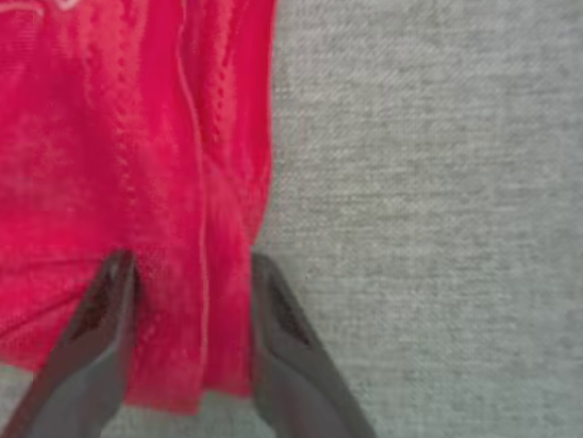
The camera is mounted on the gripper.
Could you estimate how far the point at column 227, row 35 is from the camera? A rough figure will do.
9 centimetres
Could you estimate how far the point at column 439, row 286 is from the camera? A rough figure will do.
10 centimetres
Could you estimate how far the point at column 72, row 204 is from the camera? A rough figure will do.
9 centimetres
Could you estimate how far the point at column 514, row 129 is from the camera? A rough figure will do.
10 centimetres
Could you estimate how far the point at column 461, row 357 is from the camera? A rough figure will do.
10 centimetres
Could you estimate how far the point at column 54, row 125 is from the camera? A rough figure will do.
9 centimetres
